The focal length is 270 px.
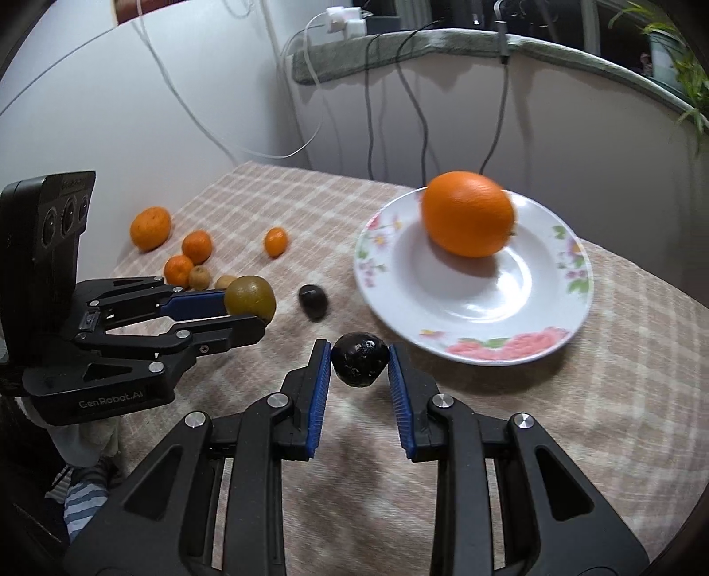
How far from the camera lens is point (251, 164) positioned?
1.526 ft

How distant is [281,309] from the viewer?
21.4 centimetres

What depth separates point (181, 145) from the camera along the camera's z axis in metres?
0.37

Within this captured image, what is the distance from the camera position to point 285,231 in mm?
285

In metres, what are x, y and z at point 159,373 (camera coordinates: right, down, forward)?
(-0.079, 0.037, 0.083)

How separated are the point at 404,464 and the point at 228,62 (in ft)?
2.06

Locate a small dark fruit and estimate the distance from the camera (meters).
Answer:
[360, 359], 0.113 meters

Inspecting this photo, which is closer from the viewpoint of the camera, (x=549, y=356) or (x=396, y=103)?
(x=549, y=356)

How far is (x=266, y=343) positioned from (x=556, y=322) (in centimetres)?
20.1

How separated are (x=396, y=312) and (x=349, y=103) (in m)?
0.46

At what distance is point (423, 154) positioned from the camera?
0.44m

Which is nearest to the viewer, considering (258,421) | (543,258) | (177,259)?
(258,421)

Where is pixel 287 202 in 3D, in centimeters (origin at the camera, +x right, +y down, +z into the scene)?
(-8.7, -9.7, 32.5)

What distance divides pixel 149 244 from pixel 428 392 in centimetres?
41.7

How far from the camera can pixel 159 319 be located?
0.745 feet

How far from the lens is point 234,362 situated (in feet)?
0.60

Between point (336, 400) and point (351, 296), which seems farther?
point (351, 296)

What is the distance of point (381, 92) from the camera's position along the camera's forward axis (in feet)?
1.29
